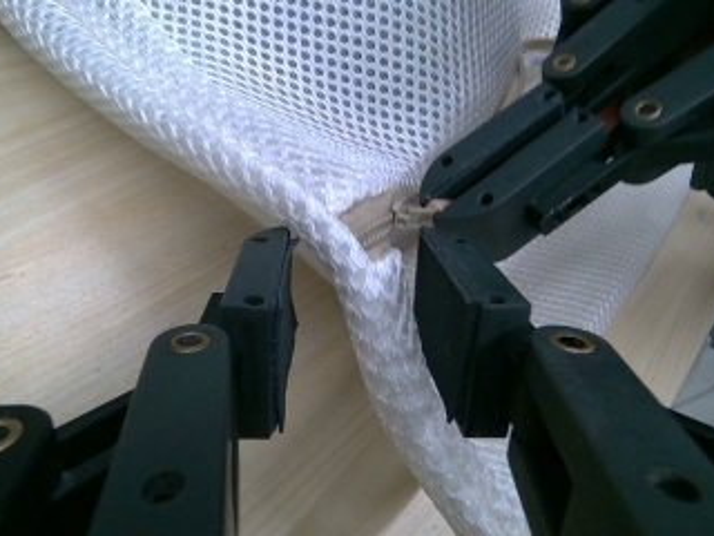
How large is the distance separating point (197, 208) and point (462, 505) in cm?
12.4

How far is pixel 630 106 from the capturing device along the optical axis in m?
0.107

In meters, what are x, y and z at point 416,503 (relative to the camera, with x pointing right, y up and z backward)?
(0.018, -0.072, -0.148)

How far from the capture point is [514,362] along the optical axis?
0.252 feet

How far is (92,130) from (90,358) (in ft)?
0.277

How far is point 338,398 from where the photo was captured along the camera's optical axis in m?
0.154

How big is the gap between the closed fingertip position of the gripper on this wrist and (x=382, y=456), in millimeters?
69

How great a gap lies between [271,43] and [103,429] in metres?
0.136

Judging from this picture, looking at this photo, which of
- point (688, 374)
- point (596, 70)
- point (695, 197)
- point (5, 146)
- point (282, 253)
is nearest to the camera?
point (282, 253)

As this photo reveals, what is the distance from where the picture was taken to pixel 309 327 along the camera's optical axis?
6.37 inches

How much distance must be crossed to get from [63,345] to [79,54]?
0.079 meters

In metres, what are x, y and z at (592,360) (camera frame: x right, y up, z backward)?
(0.032, -0.013, -0.068)

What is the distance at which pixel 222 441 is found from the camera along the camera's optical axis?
5.3cm

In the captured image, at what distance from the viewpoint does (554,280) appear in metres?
0.207

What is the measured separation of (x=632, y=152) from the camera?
4.23 inches

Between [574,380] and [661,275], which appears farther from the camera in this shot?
[661,275]

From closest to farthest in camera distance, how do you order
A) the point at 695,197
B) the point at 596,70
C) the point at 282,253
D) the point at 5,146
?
the point at 282,253, the point at 596,70, the point at 5,146, the point at 695,197

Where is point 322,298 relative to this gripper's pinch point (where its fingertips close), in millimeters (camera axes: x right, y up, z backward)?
(-14, -8, -57)

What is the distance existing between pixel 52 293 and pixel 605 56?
0.526 ft

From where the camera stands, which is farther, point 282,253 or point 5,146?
point 5,146

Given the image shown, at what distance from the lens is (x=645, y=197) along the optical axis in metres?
0.253

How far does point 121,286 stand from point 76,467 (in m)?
0.094

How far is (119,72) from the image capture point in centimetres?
11.8

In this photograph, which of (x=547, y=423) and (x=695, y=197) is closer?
(x=547, y=423)

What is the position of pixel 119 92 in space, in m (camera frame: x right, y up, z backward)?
(-0.059, 0.043, -0.115)

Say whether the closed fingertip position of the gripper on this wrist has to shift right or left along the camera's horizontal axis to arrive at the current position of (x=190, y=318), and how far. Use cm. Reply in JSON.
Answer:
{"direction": "left", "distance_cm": 5.4}

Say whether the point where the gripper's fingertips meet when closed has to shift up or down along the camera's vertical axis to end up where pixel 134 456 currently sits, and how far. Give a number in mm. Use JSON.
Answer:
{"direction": "down", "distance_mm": 18}
